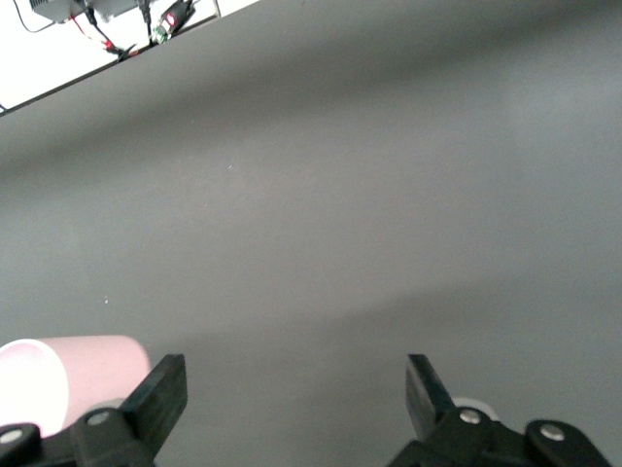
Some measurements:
1. Work out how far the cup @ (x=69, y=375) is from the surface at (x=131, y=346). Reply in plain English. Answer 'None' if you can't see it.
The cup @ (x=69, y=375) and the surface at (x=131, y=346) are 54 mm apart.
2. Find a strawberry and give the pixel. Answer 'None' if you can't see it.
None
